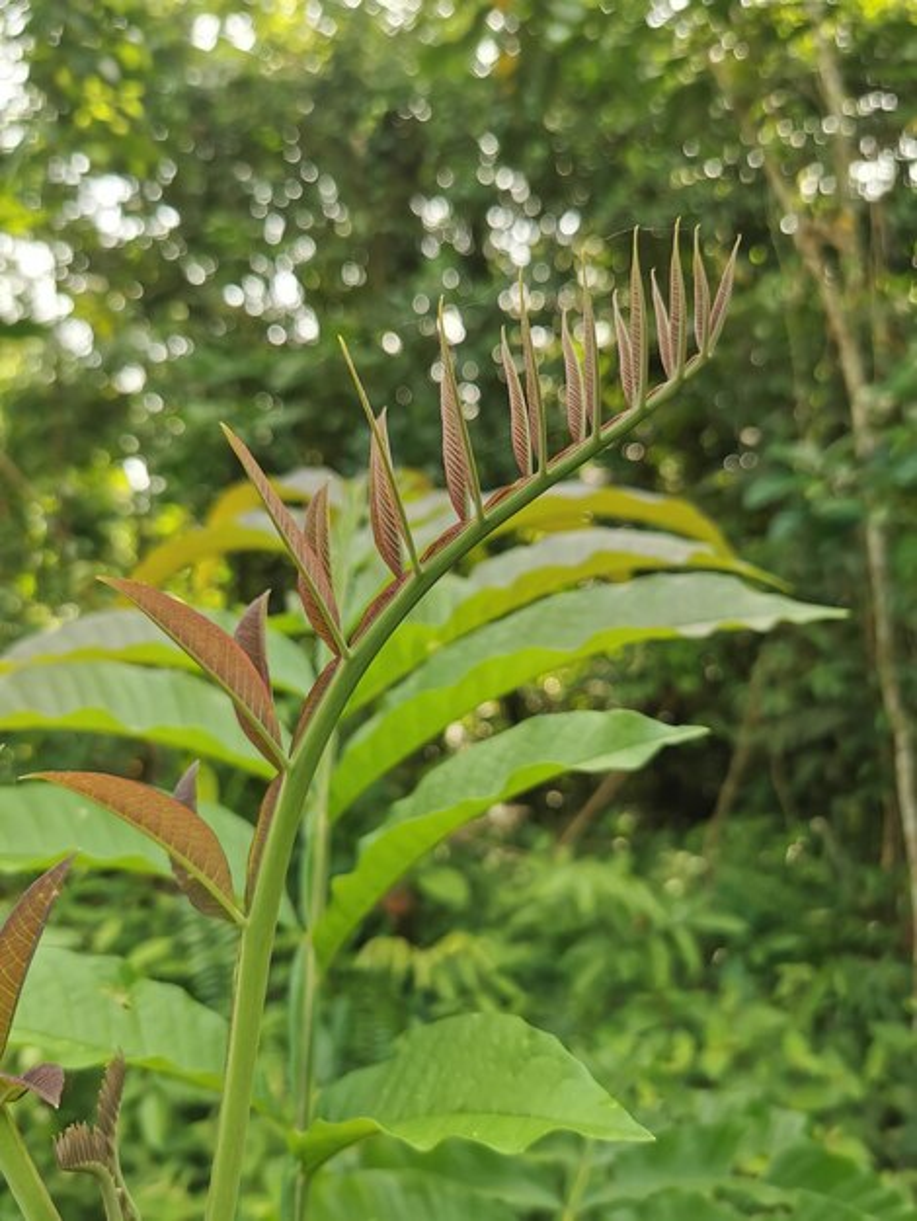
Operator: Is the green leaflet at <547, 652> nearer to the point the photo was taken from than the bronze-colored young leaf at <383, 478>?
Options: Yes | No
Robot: No
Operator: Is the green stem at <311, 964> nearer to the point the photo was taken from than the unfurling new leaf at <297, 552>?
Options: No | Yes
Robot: No
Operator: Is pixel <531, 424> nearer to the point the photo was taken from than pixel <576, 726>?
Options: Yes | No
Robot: Yes
